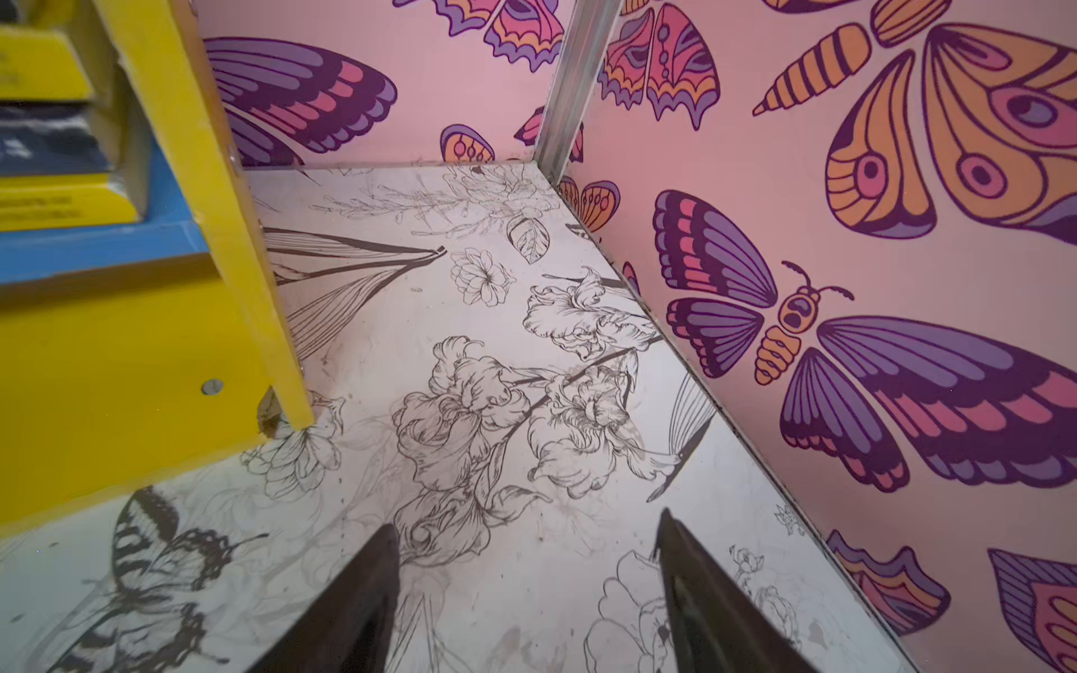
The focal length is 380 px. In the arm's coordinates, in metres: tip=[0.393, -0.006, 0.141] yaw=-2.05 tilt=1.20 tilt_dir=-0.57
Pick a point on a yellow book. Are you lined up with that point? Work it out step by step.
Yellow book: at (87, 199)
Where the gripper would land, going straight down: (465, 615)
Offset right in the image ≈ -0.121 m
Offset up in the image ≈ 0.063 m
Image right, in the arm's axes = (cos(yaw), sin(yaw)) = (cos(-2.05), sin(-2.05)) = (-0.461, -0.887)
Image up, in the arm's axes = (-sin(yaw), cos(yaw)) = (0.887, -0.461)
Move = offset right * image right + offset up * image up = -0.121 * (-0.461, -0.887) + 0.063 * (0.887, -0.461) = (0.112, 0.078) m
New position = tip + move = (0.393, -0.006) + (0.112, 0.078) = (0.505, 0.072) m
Distance to move = sqrt(0.112^2 + 0.078^2) = 0.136 m
Lined up (within 0.02 m)? 0.136 >= 0.02, so no
